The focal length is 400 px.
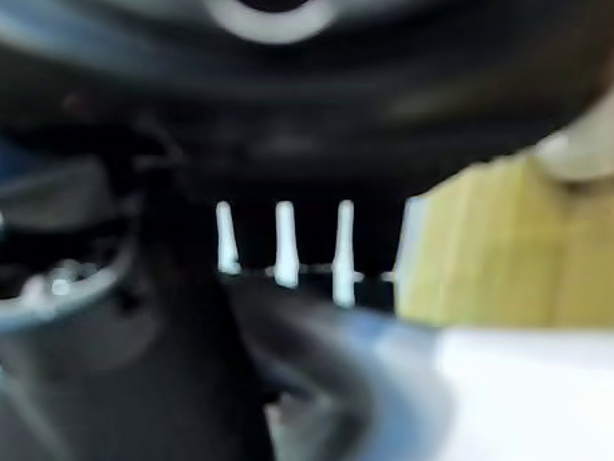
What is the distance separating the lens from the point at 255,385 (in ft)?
0.232

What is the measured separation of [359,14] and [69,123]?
0.119 ft

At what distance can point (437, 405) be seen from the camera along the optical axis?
0.062m

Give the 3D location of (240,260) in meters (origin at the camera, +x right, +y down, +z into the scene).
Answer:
(-0.020, 0.009, 0.119)

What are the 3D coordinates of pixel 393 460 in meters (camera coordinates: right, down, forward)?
(0.014, 0.037, 0.061)

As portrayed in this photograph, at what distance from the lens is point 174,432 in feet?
0.188

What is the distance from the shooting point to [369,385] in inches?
2.81

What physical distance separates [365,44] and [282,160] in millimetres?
19

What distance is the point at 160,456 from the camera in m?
0.058

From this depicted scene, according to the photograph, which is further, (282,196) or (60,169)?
(282,196)

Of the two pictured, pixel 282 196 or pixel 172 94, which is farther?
pixel 282 196

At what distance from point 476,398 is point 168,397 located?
0.046 meters

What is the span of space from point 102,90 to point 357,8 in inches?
1.17

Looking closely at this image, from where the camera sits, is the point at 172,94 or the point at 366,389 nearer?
the point at 172,94

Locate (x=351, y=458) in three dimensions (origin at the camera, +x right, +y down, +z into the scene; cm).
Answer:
(0.8, 4.1, 6.8)

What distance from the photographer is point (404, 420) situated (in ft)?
0.211

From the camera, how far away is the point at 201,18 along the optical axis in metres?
0.046

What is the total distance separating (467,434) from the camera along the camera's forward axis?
0.187 ft

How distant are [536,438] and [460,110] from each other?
46 millimetres

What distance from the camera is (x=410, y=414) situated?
6.4cm
